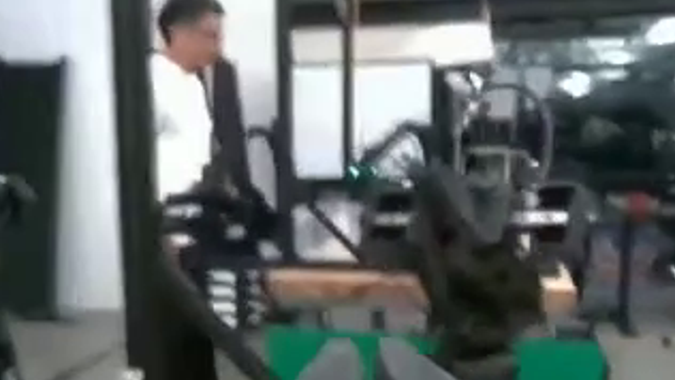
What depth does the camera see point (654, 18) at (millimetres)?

4506 millimetres.

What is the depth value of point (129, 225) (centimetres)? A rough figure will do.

76 centimetres.

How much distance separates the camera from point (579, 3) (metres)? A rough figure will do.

4.57 metres.

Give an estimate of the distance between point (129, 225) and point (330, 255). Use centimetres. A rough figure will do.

151 centimetres.

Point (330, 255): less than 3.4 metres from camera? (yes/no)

Yes.

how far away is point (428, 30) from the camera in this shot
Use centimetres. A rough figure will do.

472 centimetres.

